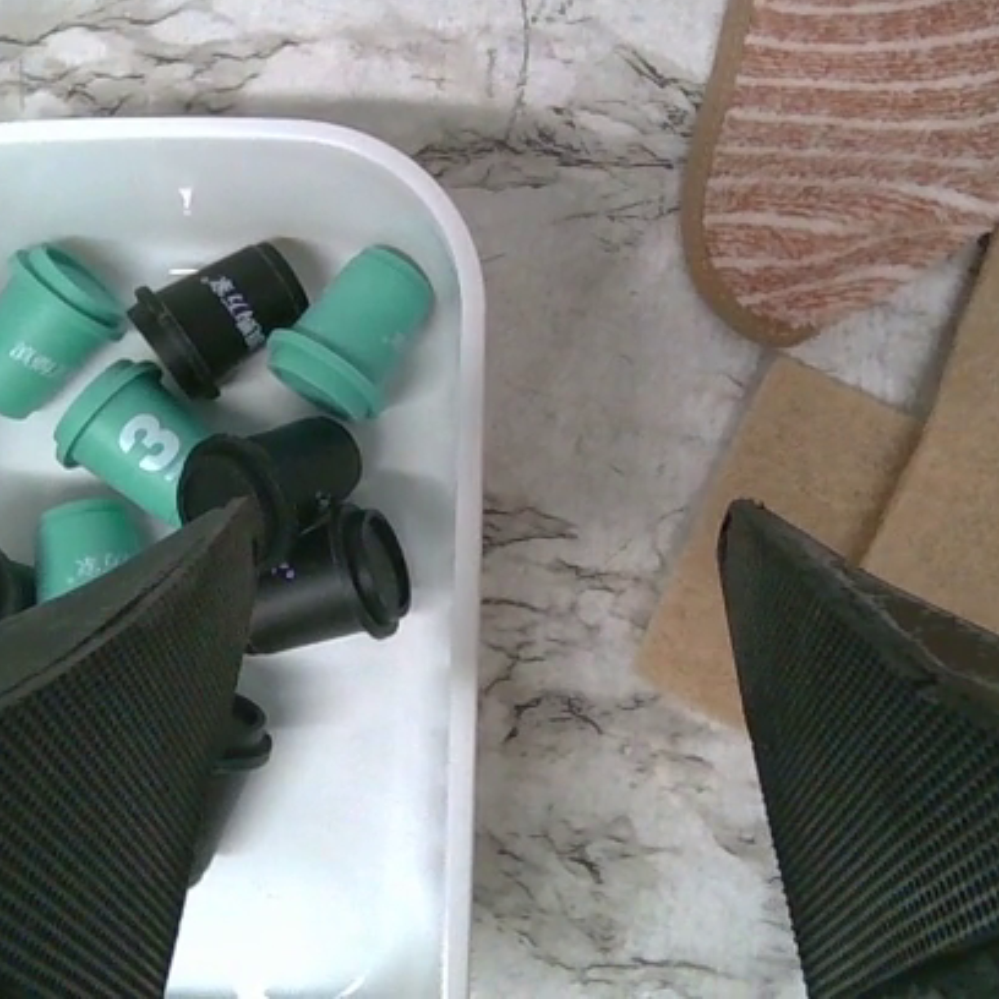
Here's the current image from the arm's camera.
(1) Estimate how far from the lens the white basket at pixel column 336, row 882 is. I need it in centimetres.
Solution: 25.5 centimeters
(2) Is 30 centimeters more than the distance from the fingertips to the black stubby coffee capsule at pixel column 211, row 319?
Solution: yep
(3) Say whether the arm needs to shift left or right to align with the white basket.
Solution: left
